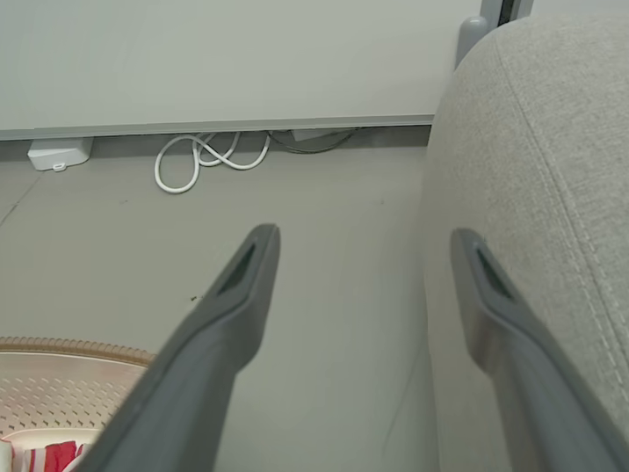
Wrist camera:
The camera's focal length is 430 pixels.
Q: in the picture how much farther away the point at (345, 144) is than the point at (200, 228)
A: about 10.9cm
